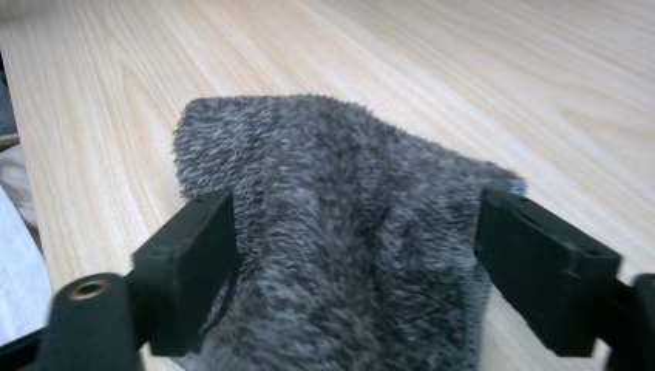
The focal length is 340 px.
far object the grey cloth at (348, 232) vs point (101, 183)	point (101, 183)
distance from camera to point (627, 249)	130mm
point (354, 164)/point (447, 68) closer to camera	point (354, 164)
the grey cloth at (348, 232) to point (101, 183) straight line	137mm
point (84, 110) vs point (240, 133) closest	point (240, 133)
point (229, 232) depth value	88mm
